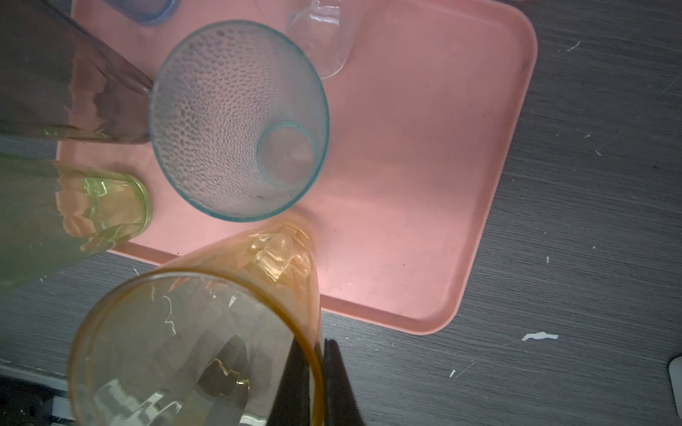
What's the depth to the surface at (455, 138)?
Along the camera's viewing axis, the surface at (455, 138) is 21.2 centimeters out.
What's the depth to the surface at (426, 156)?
Along the camera's viewing axis, the surface at (426, 156) is 21.4 centimeters out.
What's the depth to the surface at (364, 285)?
Along the camera's viewing axis, the surface at (364, 285) is 22.8 centimeters out.
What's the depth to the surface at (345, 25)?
Along the camera's viewing axis, the surface at (345, 25) is 20.3 centimeters out.
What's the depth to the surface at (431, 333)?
Along the camera's viewing axis, the surface at (431, 333) is 21.9 centimeters out.
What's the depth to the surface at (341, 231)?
Along the camera's viewing axis, the surface at (341, 231) is 22.3 centimeters out.
